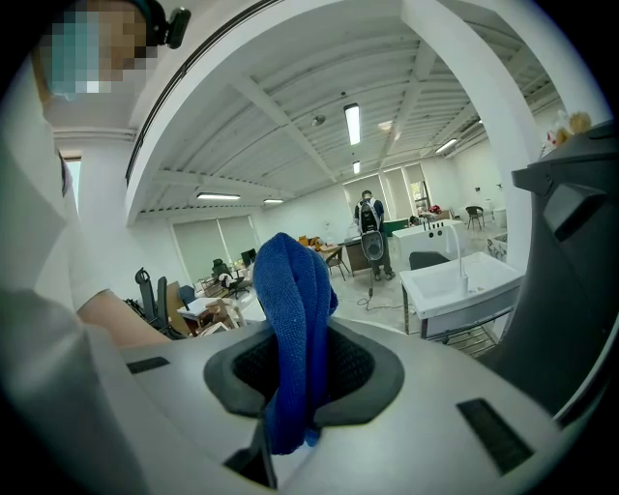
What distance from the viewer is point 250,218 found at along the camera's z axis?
557.5 cm

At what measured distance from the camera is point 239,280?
12.715ft

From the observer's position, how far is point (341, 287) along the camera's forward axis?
2.617 m

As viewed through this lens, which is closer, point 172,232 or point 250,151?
point 250,151

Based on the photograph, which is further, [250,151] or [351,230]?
[351,230]

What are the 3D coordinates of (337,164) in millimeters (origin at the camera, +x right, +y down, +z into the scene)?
(920, -2508, 4182)

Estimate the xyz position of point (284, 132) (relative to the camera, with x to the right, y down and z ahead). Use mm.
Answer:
(-377, -1858, 2055)

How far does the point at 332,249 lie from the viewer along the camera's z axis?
4004 mm

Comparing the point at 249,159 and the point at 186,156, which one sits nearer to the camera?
the point at 186,156

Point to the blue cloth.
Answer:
(295, 309)

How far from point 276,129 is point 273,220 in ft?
13.435

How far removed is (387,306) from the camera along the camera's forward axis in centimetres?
167.7

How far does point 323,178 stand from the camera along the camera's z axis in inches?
189.02

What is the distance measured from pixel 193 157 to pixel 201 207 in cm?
280.5

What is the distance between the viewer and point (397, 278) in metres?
2.213

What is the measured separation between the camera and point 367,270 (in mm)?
2998

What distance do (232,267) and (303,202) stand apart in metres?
3.507

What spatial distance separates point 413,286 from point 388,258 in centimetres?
165.0
